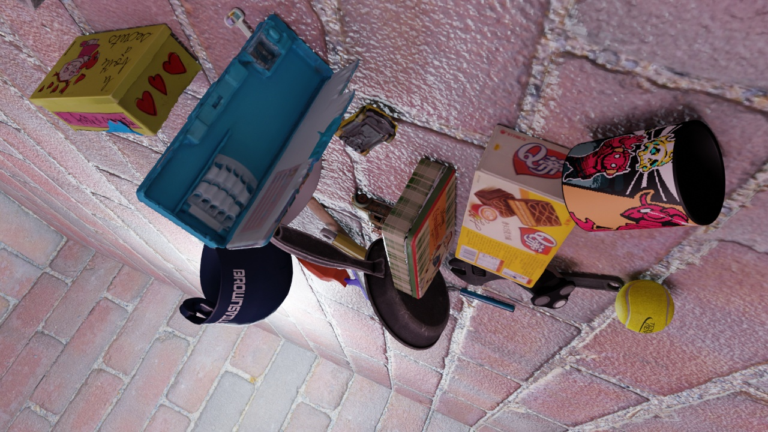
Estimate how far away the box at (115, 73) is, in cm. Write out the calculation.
Endpoints: (43, 79), (193, 79)
Actual size ≈ 19.7 cm
Size in pixels = 193 − 43 = 150 px
Focal length ≈ 550 px
Distance from the camera = focal length × actual size / size in pixels = 550 × 19.7 / 150 = 72.2 cm
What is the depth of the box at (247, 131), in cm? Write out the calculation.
Endpoints: (314, 51), (191, 235)
Actual size ≈ 20.3 cm
Size in pixels = √((314 − 191)² + (235 − 51)²) = 221 px
Distance from the camera = focal length × actual size / size in pixels = 550 × 20.3 / 221 = 50.5 cm
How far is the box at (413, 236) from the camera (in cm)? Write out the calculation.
Endpoints: (453, 167), (394, 286)
Actual size ≈ 17.4 cm
Size in pixels = √((453 − 394)² + (286 − 167)²) = 133 px
Distance from the camera = focal length × actual size / size in pixels = 550 × 17.4 / 133 = 72.0 cm
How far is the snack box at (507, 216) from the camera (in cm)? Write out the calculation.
Endpoints: (544, 140), (498, 276)
Actual size ≈ 16.2 cm
Size in pixels = √((544 − 498)² + (276 − 140)²) = 144 px
Distance from the camera = focal length × actual size / size in pixels = 550 × 16.2 / 144 = 61.9 cm
